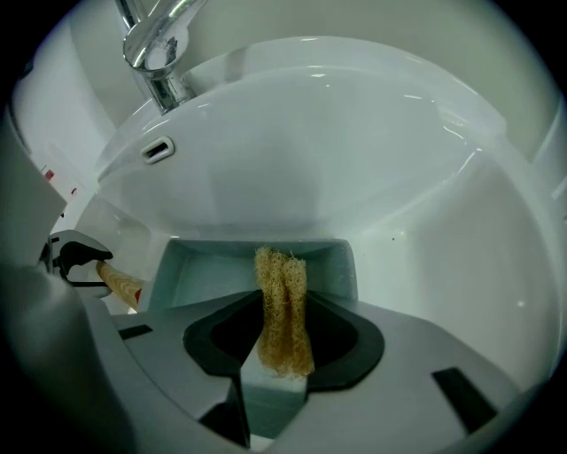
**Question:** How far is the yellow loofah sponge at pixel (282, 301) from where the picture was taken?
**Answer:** 9.8 centimetres.

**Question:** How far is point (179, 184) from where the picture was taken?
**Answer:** 11.5 centimetres.

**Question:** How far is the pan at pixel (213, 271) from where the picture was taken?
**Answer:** 14.4 centimetres.

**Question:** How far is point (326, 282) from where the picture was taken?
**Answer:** 10.7 centimetres.

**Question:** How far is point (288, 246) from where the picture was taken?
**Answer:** 10.8 centimetres.

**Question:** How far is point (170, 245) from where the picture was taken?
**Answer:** 13.6 centimetres.

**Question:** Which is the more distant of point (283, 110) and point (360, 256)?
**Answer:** Point (360, 256).

